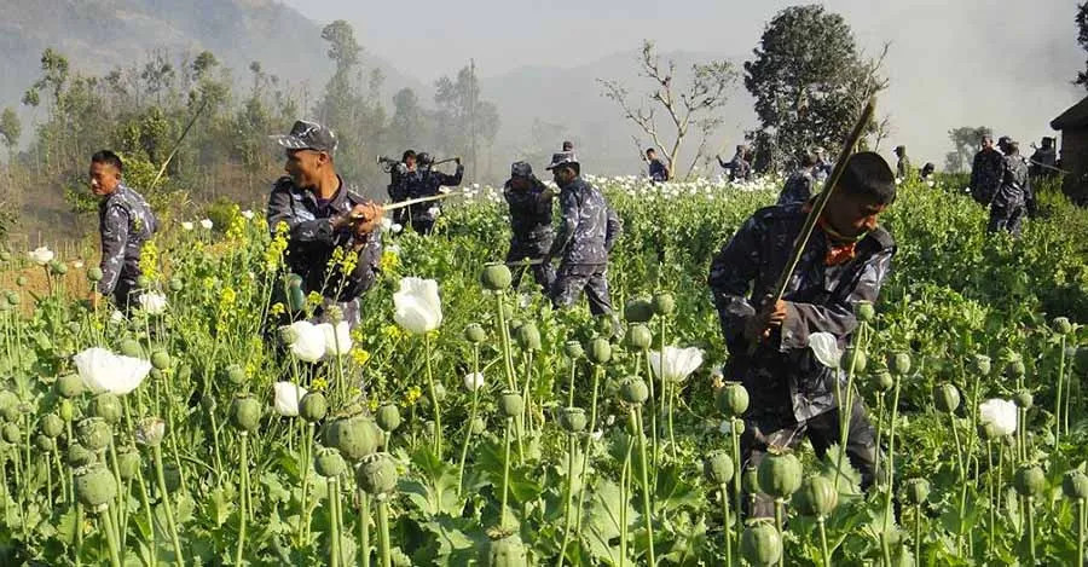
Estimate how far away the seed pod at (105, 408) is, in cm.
164.6
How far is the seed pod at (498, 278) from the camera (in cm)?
177.4
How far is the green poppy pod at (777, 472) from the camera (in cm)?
127.7
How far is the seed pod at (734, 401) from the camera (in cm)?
172.4
